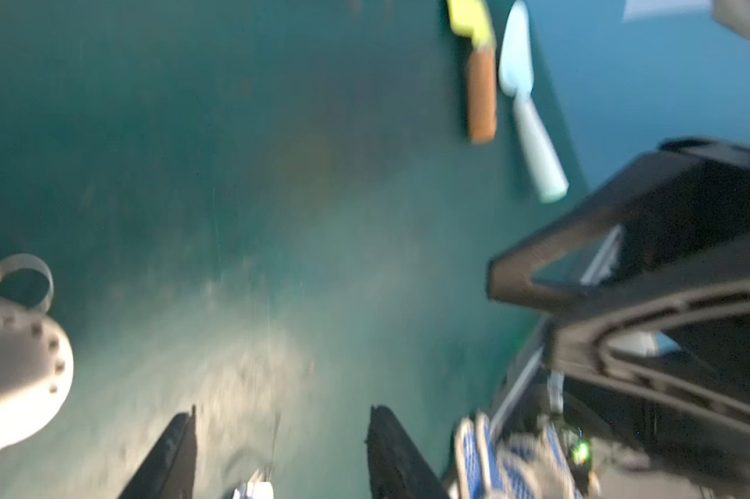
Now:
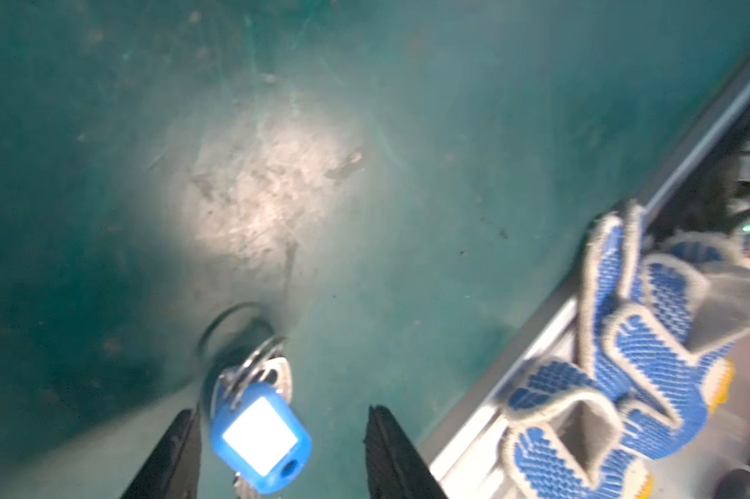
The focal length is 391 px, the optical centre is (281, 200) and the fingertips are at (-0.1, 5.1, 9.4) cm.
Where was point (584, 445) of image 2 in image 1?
out of view
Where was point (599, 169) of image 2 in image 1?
[451, 389]
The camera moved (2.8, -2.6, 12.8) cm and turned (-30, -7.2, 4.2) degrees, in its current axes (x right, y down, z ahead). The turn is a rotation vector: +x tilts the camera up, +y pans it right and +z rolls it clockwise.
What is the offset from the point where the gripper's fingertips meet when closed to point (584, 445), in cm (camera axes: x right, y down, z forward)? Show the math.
In image 1: out of view, so can't triangulate
Depth by eye ~ 20.8 cm
Right of the camera ~ 16.2 cm
Down from the camera ~ 12.2 cm
Offset = (right, down, depth) - fingertips = (16.2, 12.2, 20.8) - (-0.1, 5.1, 9.4) = (16.3, 7.1, 11.4) cm
Between the fingers? no
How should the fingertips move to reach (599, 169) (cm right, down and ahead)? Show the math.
In image 1: (451, 389)
Lens distortion: small
With the camera's turn undone = (451, 389) rotated by (30, 7.2, -4.2) degrees = (500, 162)
Disparity in x = 500 - 599 = -99 px
Pixels from centre = 500 - 281 = 219 px
Depth = (focal length * move right - pixels from centre * move ahead) / disparity = (391 * 2.8 - 219 * 12.8) / (-99) = (1094.8 - 2803.2) / (-99) = -1708.4 / (-99) = 17.3 cm
Right of the camera = (x - centre x) * depth / focal length = (599 - 281) * 17.3 / 391 = 14.1 cm
Down from the camera = (y - centre y) * depth / focal length = (169 - 200) * 17.3 / 391 = -1.4 cm
Offset = (right, down, depth) - fingertips = (14.1, -1.4, 17.3) - (-0.1, 5.1, 9.4) = (14.2, -6.5, 7.9) cm
Between the fingers? no
